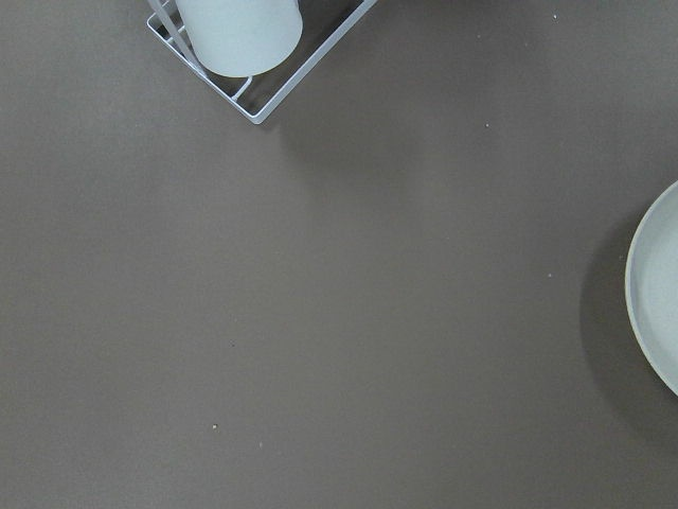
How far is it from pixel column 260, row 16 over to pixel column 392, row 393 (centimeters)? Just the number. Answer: 27.3
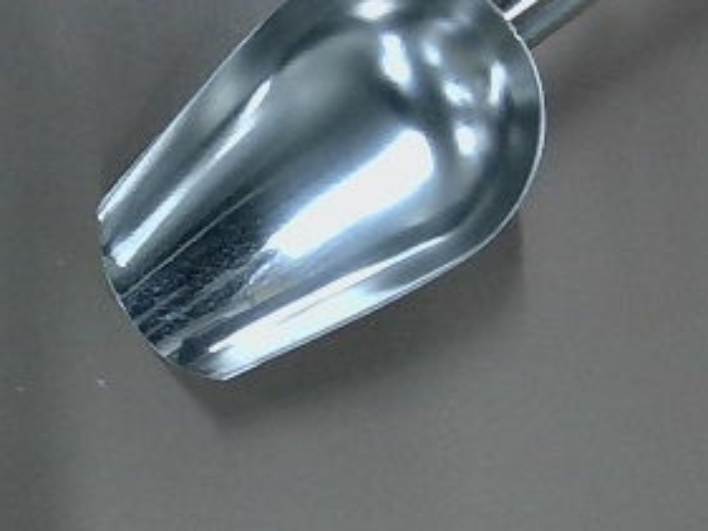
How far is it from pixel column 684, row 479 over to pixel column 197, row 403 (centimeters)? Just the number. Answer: 16.1
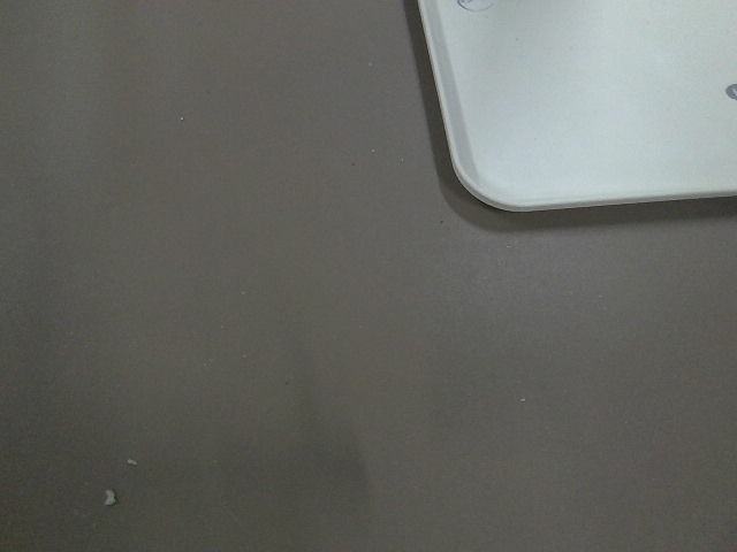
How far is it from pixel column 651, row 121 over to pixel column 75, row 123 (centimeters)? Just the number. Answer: 33.4
